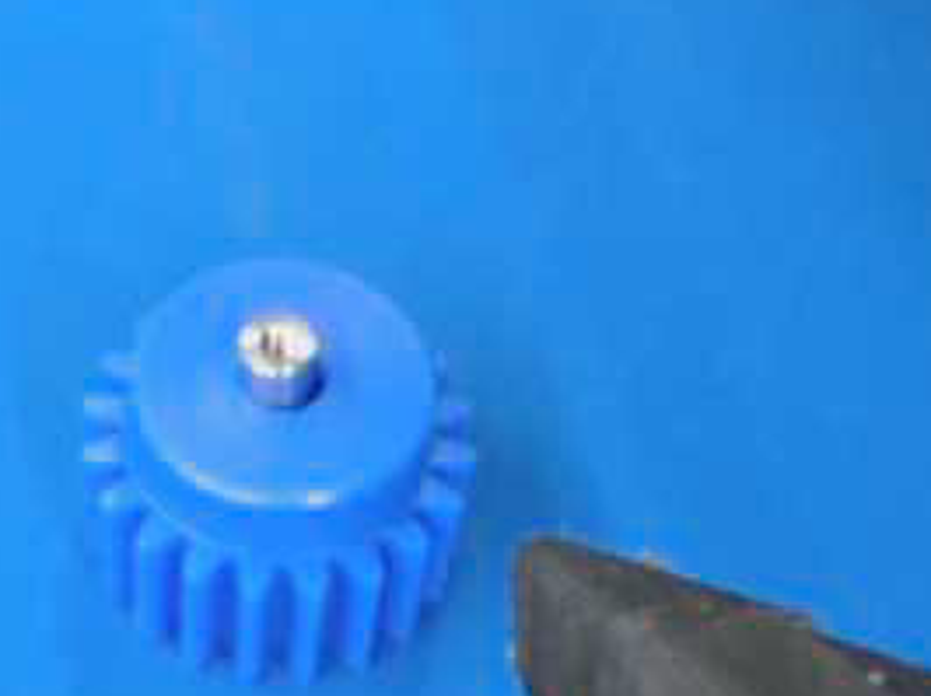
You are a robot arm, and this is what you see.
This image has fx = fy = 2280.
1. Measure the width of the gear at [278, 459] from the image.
6.2 cm
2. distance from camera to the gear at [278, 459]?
34.8 cm
